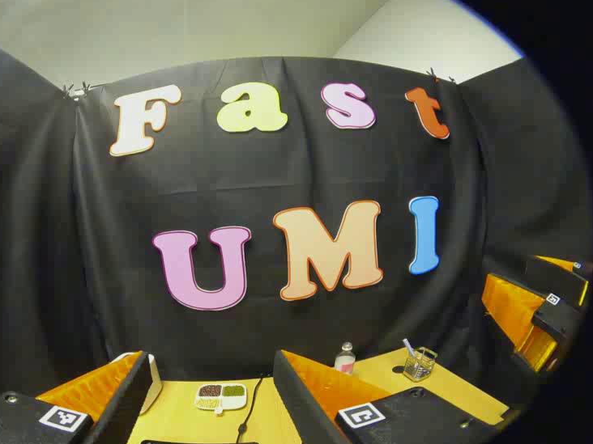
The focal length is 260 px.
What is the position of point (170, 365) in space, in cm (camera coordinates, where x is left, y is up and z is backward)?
(37.4, -54.6, -65.4)

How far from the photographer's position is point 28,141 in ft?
1.370

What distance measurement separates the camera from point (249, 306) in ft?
2.400

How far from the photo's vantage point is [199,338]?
690 millimetres

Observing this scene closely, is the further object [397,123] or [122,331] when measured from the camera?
[397,123]

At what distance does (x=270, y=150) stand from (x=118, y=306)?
0.754 metres

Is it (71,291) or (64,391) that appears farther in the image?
(71,291)

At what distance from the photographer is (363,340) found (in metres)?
0.785

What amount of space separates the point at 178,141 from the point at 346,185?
55.9 cm

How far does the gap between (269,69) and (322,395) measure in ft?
3.416

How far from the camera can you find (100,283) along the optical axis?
0.621 metres

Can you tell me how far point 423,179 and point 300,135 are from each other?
484 millimetres

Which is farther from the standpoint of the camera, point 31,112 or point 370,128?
point 370,128

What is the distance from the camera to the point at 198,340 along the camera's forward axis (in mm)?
689

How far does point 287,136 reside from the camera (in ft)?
2.648

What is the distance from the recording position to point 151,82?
74.3cm

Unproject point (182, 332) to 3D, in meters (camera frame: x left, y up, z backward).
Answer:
(0.332, -0.397, -0.680)

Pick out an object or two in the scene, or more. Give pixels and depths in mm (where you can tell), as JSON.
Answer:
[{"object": "small white divided dish", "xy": [221, 395], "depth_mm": 565}, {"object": "pale ceiling", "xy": [194, 1]}, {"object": "clear glass cup", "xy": [419, 365]}, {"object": "small bottle", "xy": [345, 358], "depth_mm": 643}, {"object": "yellow tabletop", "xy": [275, 429], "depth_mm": 444}]
